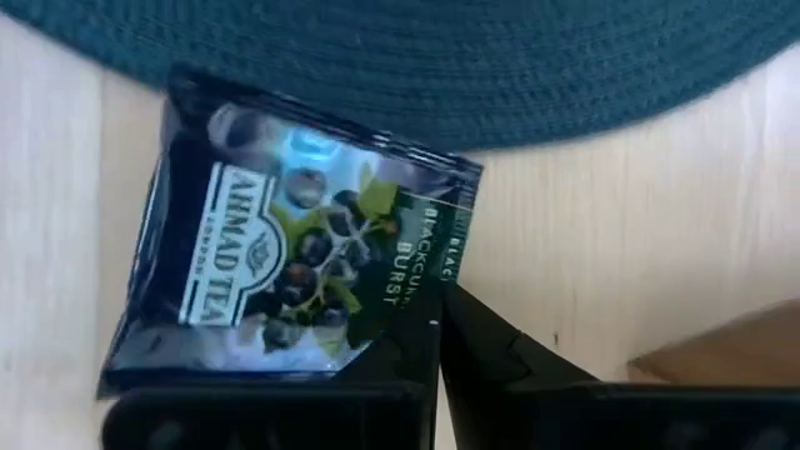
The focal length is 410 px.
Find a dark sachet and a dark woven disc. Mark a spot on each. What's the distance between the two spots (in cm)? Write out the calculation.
Dark sachet: at (309, 211), depth ≈ 8.9 cm
Dark woven disc: at (470, 74), depth ≈ 11.1 cm
Difference across the image ≈ 5.5 cm
Depth difference = 11.1 - 8.9 = 2.2 cm
Distance = √(difference across the image² + depth difference²) = √(5.5² + 2.2²) = 5.9 cm
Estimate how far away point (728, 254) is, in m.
0.125
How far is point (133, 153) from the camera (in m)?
0.102
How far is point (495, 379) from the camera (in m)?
0.062
